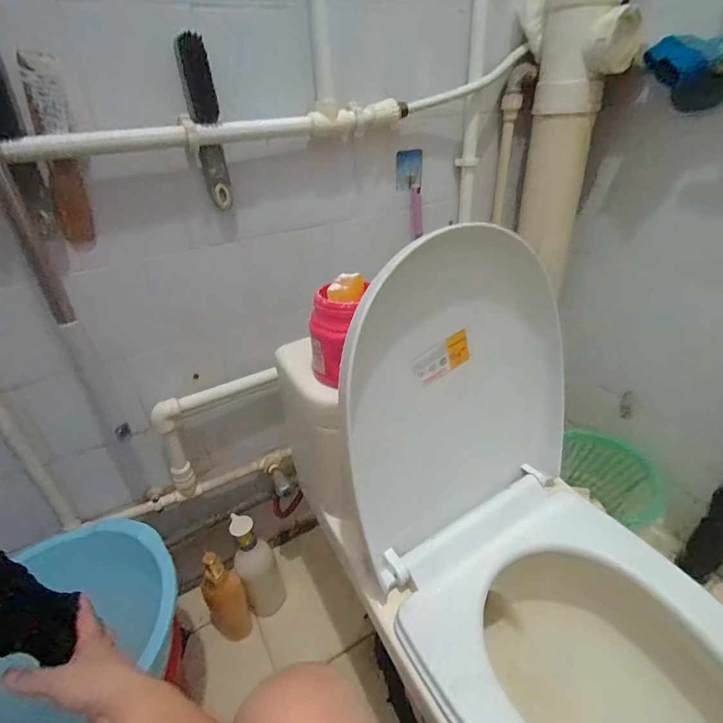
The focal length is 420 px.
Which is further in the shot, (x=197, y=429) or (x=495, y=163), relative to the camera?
(x=495, y=163)

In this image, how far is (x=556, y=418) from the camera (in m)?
0.610

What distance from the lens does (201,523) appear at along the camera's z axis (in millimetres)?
863

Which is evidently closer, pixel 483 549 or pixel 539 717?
pixel 483 549

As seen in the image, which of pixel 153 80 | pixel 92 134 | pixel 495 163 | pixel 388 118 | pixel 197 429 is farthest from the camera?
pixel 495 163

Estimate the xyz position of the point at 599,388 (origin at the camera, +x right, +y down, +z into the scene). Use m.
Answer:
(0.591, 0.066, 1.036)

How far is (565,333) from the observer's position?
41.59 inches

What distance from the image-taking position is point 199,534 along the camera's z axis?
34.01 inches

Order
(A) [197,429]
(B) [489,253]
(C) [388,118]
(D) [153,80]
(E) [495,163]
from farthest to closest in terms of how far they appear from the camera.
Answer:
1. (E) [495,163]
2. (A) [197,429]
3. (C) [388,118]
4. (D) [153,80]
5. (B) [489,253]

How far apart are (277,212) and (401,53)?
348 millimetres

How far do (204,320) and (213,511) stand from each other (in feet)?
1.336

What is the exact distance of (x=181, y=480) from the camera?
0.778 m

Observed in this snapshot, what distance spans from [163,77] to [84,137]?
182 millimetres

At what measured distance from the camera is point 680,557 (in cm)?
95.2

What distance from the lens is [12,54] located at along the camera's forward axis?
46.2cm

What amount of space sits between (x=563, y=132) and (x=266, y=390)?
0.740 metres

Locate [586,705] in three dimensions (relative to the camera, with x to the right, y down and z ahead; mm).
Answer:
(316, 483, 584)

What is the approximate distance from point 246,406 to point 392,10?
716 millimetres

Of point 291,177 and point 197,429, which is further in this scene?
point 197,429

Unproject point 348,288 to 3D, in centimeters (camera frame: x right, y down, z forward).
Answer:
(-1.4, -8.1, 46.1)

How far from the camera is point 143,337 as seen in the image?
698 millimetres

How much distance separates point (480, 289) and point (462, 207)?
1.437ft

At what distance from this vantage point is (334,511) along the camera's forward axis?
24.02 inches
